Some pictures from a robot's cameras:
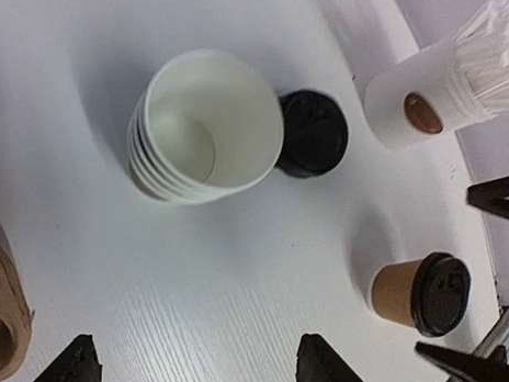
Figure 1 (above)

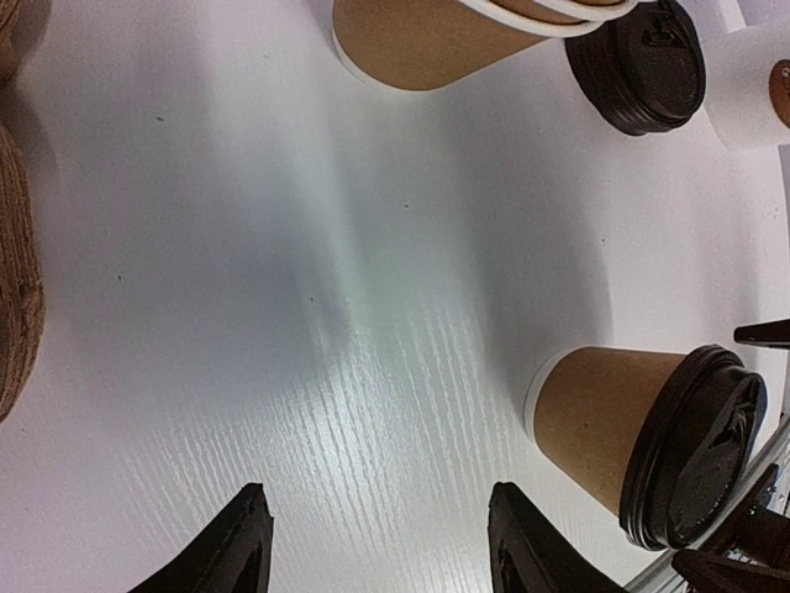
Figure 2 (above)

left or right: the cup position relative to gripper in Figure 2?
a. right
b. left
a.
